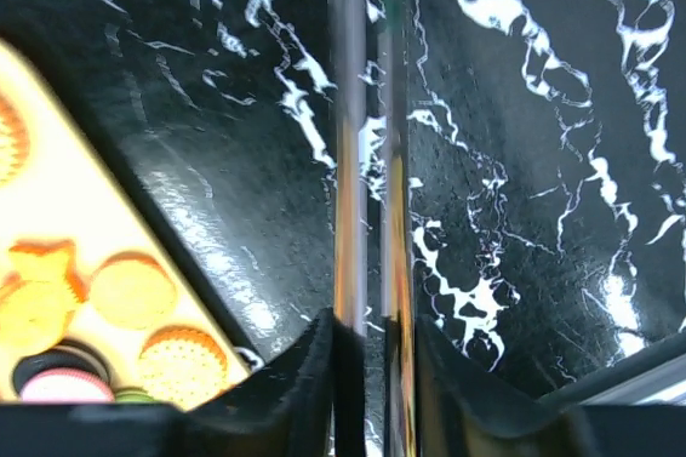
Which is nearer to bumping into the top border of the picture: the orange flower-shaped cookie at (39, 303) or the thin shiny metal strip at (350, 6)?
the thin shiny metal strip
Someone sharing the camera's viewpoint is told to glance toward the orange flower-shaped cookie. With 12 o'clock straight ahead, should they glance nearer 3 o'clock or 9 o'clock?
9 o'clock
If someone looked at this image through the back of the sheet, on which side of the orange flower-shaped cookie would they see the thin shiny metal strip, left or right?
left
